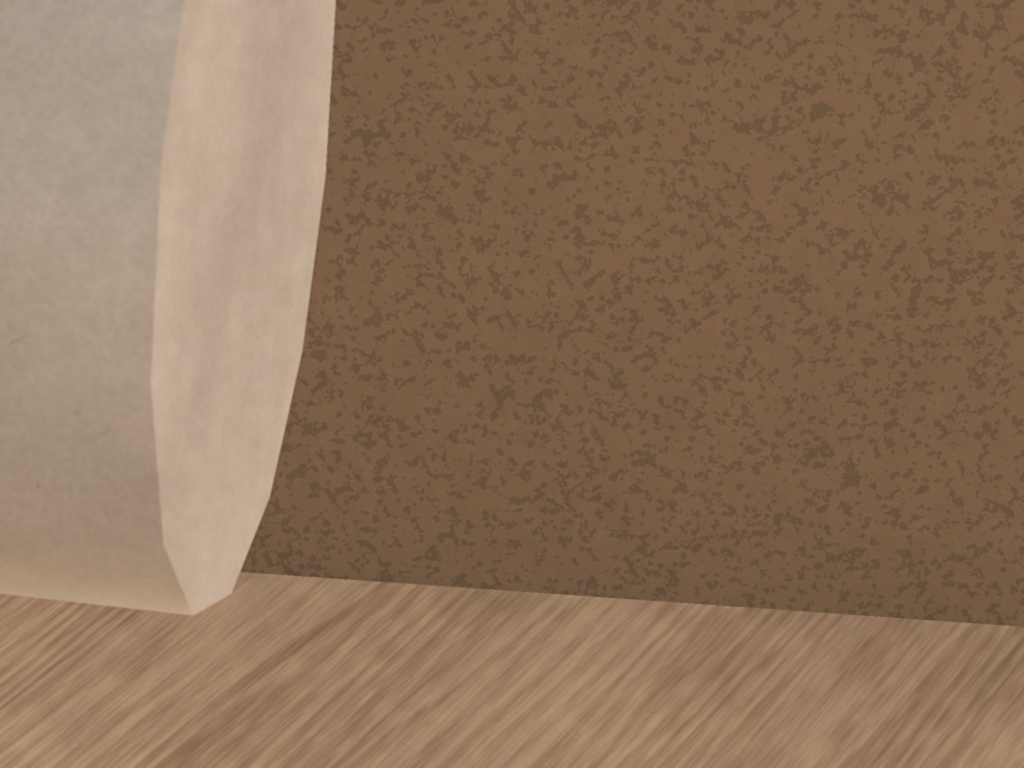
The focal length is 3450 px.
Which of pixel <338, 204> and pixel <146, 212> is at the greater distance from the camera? pixel <338, 204>
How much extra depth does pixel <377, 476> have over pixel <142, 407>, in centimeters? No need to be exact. 44 centimetres behind.
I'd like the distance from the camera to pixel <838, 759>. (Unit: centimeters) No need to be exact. It's 76 centimetres away.
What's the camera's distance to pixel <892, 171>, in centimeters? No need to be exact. The depth is 76 centimetres.
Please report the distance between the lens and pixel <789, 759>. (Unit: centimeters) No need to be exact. 76 centimetres from the camera.
